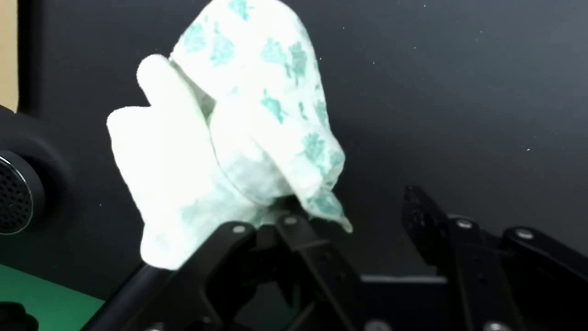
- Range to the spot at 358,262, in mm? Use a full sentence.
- In this image, the depth of the spot at 358,262 is roughly 347 mm.
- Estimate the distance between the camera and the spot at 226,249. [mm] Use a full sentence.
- The camera is separated from the spot at 226,249 by 106 mm.
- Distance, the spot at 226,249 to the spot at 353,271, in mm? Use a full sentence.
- The direct distance between the spot at 226,249 and the spot at 353,271 works out to 40 mm.
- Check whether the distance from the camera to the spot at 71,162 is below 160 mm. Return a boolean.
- false
